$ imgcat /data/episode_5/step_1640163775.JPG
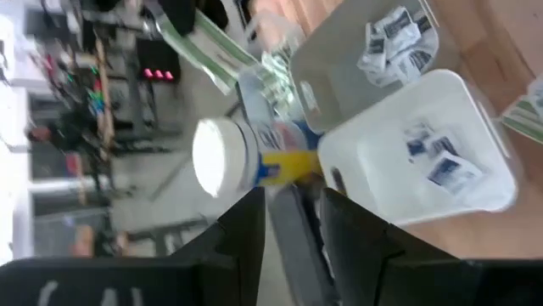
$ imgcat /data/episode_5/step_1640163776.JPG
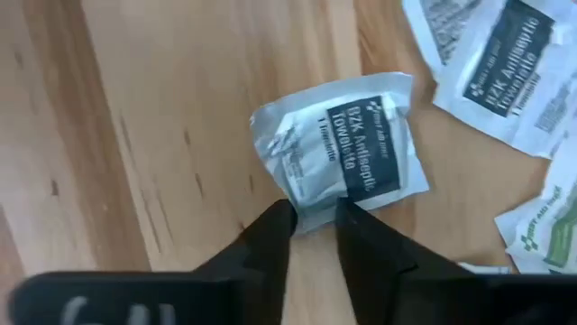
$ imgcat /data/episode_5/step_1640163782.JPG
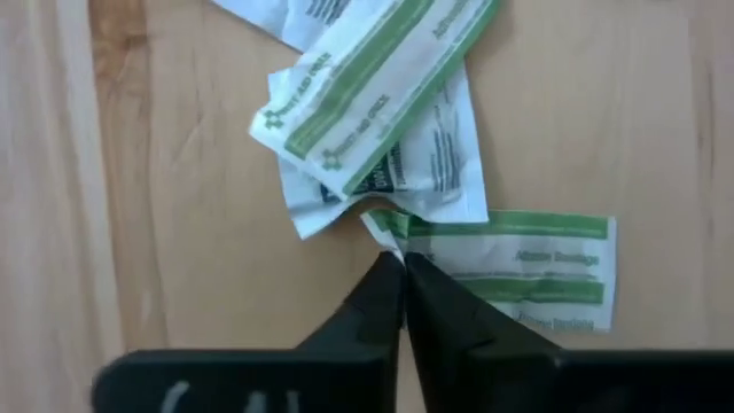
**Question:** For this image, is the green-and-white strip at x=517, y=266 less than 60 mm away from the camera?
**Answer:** no

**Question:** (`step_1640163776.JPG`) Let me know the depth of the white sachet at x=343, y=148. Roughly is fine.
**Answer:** I'd say 92 mm.

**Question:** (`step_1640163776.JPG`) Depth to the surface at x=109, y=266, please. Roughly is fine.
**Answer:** The depth is 84 mm.

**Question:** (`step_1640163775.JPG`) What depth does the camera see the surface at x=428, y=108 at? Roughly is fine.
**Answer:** Its depth is about 335 mm.

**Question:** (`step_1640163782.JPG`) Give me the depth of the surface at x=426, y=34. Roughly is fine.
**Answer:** It's roughly 98 mm from the lens.

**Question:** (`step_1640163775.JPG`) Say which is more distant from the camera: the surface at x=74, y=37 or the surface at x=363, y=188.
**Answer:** Looks like the surface at x=74, y=37.

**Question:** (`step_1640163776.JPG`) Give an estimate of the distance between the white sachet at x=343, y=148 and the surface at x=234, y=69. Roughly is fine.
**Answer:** Around 40 mm, point to point.

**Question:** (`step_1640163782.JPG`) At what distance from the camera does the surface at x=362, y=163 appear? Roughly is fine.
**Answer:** It's roughly 98 mm from the lens.

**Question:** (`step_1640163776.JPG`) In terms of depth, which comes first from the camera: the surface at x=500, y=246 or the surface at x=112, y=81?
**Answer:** It's the surface at x=112, y=81.

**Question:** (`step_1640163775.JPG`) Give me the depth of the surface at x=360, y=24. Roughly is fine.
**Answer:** 383 mm or so.

